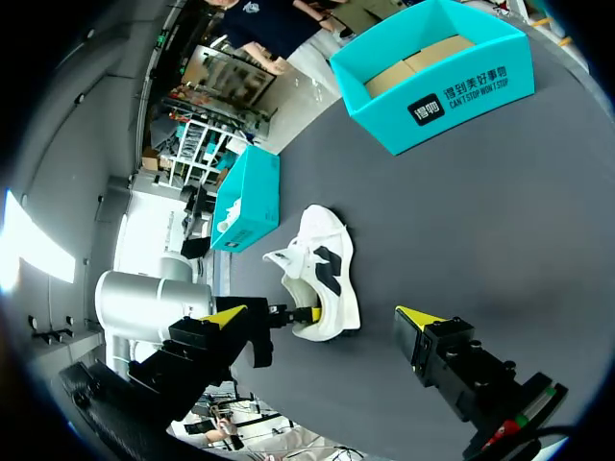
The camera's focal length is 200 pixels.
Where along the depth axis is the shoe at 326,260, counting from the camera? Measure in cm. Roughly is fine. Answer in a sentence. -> Along the camera's viewing axis, the shoe at 326,260 is 37cm out.
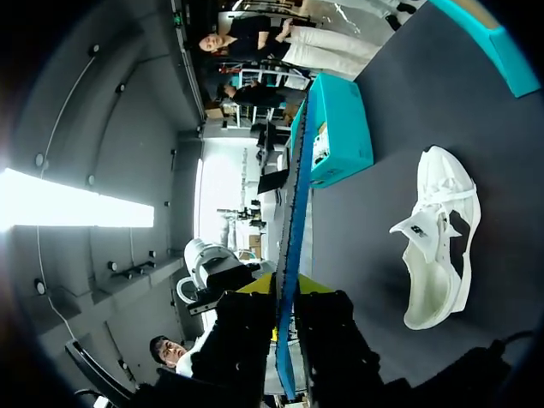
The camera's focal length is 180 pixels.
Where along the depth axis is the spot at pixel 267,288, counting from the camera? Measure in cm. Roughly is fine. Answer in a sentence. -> Along the camera's viewing axis, the spot at pixel 267,288 is 9cm out.
